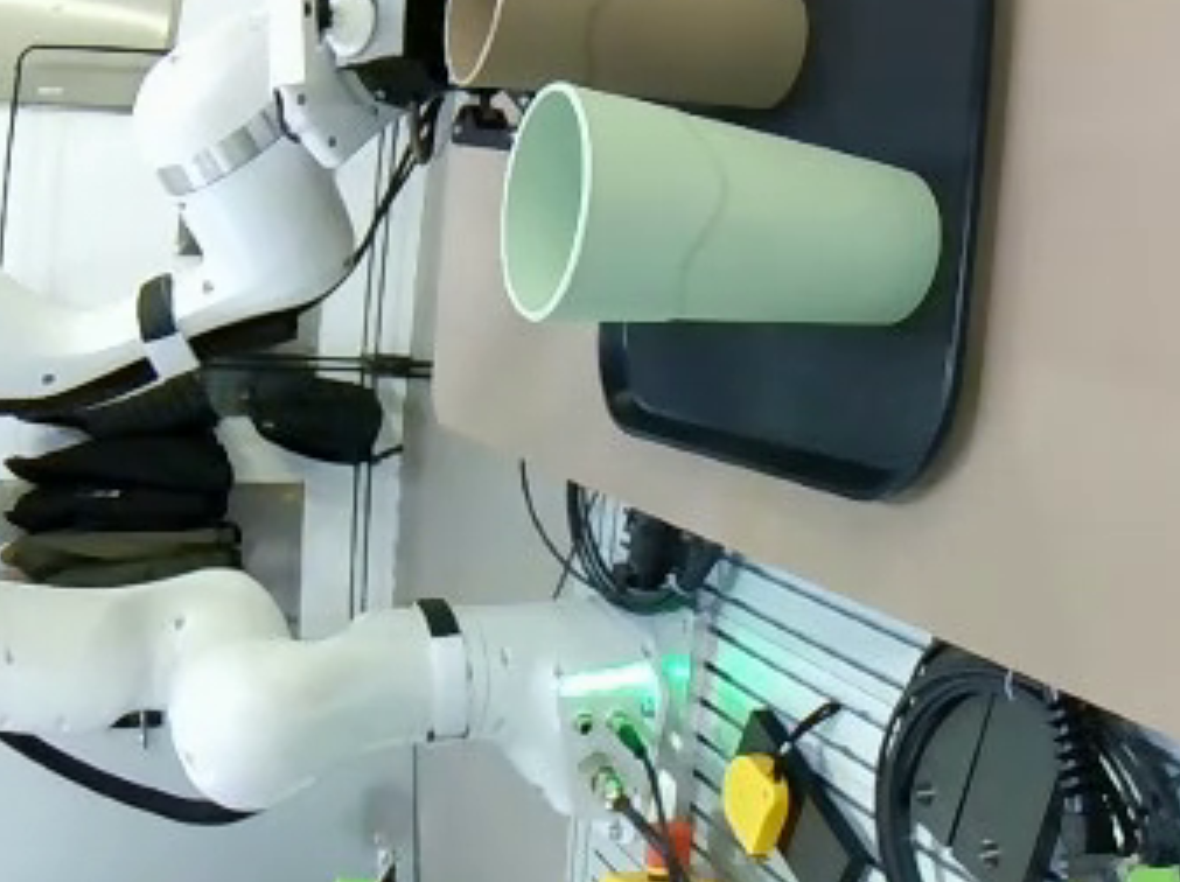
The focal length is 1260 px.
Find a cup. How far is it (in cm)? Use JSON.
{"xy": [642, 211], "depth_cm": 42.0}
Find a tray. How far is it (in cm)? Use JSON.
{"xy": [838, 411], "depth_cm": 56.3}
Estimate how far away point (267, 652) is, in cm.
87.4
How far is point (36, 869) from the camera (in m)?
3.874
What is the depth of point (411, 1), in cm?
63.8
